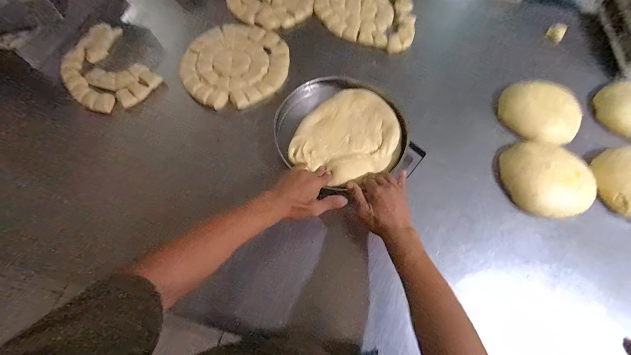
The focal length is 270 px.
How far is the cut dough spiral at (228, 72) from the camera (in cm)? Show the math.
Endpoints: (179, 66), (289, 66)
Physical size ≈ 31.7 cm
Size in the image = 289 − 179 = 110 px
Distance from the camera = focal length × physical size ÷ size in the image = 270 × 31.7 ÷ 110 = 77.8 cm
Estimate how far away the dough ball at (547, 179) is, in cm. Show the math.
Endpoints: (499, 179), (595, 179)
Physical size ≈ 21.5 cm
Size in the image = 595 − 499 = 96 px
Distance from the camera = focal length × physical size ÷ size in the image = 270 × 21.5 ÷ 96 = 60.5 cm
